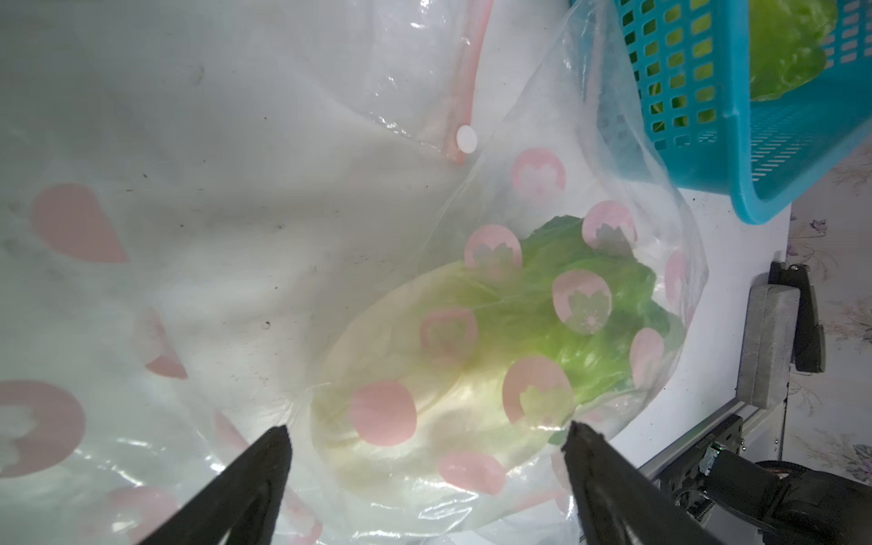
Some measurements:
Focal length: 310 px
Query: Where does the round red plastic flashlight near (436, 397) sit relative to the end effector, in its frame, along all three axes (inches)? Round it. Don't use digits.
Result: not in this picture
